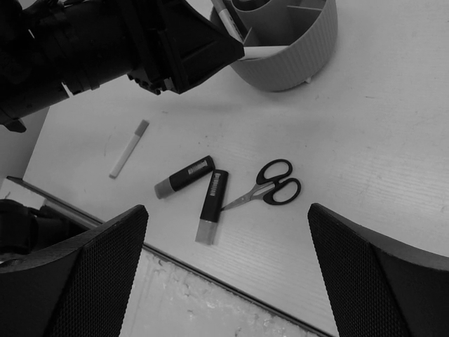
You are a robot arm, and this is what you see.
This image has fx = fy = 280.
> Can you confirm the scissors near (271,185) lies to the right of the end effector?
Yes.
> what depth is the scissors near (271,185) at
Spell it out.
Three hundred sixty millimetres.
